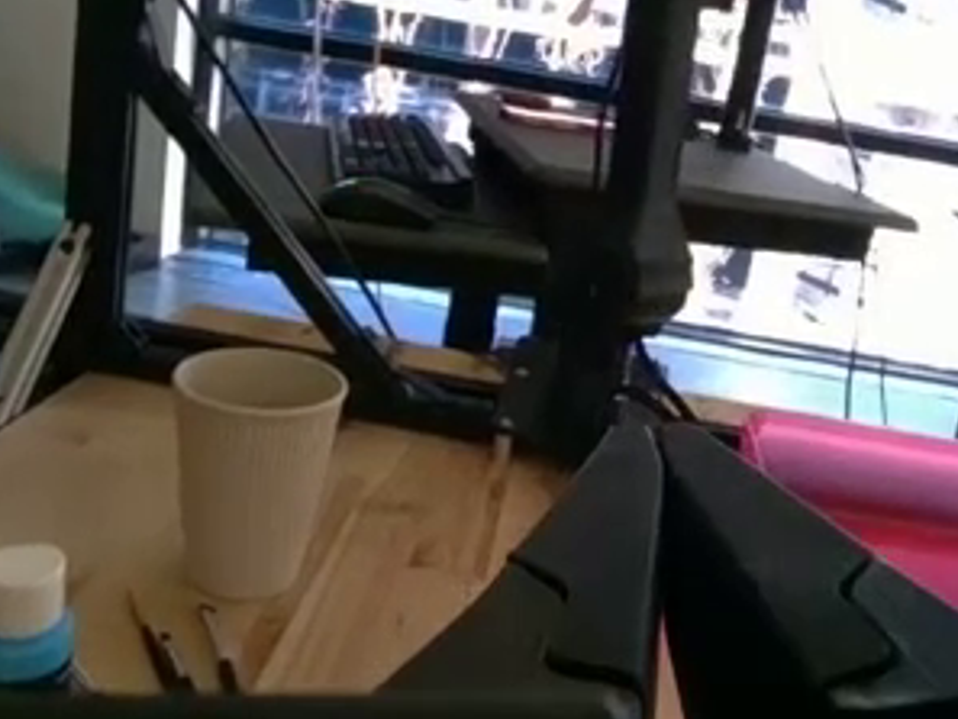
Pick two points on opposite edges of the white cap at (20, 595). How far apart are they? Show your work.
True span ≈ 2.9 cm
Endpoints: (20, 546), (20, 636)
Span in pixels = 636 - 546 = 90 px
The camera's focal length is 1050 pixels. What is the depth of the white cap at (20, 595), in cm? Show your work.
Depth = focal length × true span / span in pixels = 1050 × 2.9 / 90 = 33.8 cm
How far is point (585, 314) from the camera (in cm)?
71.7
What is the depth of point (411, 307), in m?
1.069
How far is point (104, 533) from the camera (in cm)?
55.3
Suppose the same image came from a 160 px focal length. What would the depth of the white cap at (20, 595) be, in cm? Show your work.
Depth = focal length × true span / span in pixels = 160 × 2.9 / 90 = 5.2 cm
